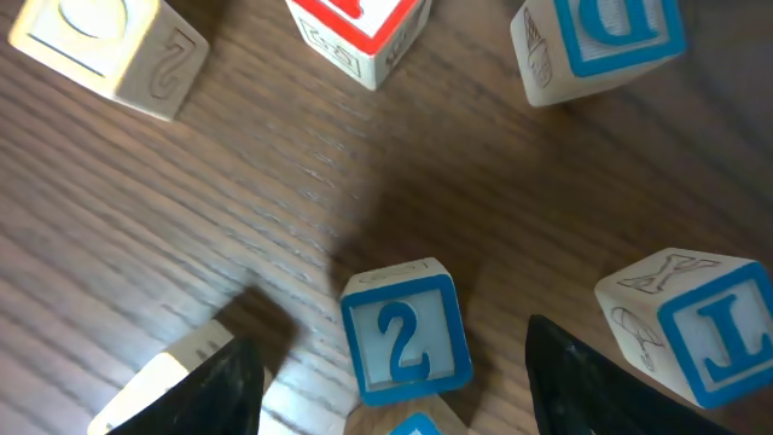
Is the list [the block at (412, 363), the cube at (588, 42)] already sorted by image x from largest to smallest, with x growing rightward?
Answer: No.
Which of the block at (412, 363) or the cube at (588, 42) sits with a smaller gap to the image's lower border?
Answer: The block.
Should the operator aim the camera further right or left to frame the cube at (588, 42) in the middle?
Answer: Right.
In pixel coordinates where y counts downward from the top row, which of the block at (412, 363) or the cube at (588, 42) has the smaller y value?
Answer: The cube.
